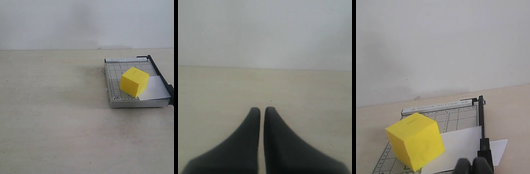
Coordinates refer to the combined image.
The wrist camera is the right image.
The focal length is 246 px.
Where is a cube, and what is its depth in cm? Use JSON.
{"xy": [416, 141], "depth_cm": 37.1}
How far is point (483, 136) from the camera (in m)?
0.421
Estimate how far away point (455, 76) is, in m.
0.689
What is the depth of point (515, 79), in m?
0.687
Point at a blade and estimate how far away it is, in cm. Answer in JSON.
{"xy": [482, 117], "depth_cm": 48.6}
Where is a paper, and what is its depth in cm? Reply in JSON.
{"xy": [498, 149], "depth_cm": 46.1}
